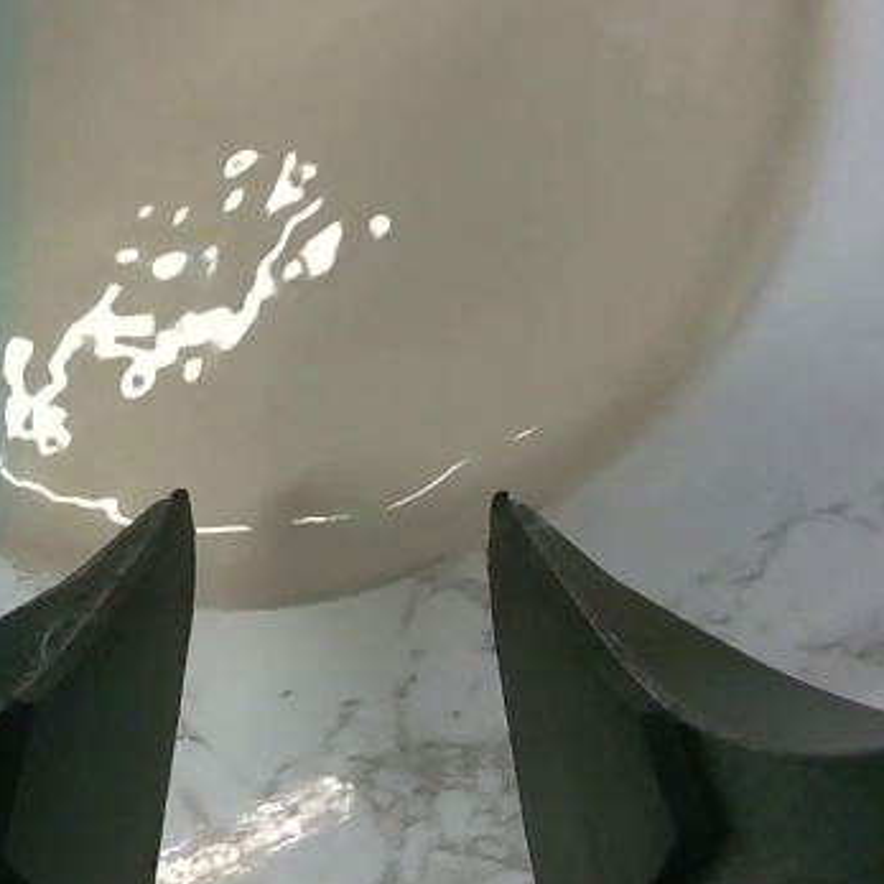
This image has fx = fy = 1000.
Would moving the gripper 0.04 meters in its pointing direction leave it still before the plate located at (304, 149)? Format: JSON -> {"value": true}
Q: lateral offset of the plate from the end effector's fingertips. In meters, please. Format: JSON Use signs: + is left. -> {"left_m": 0.007}
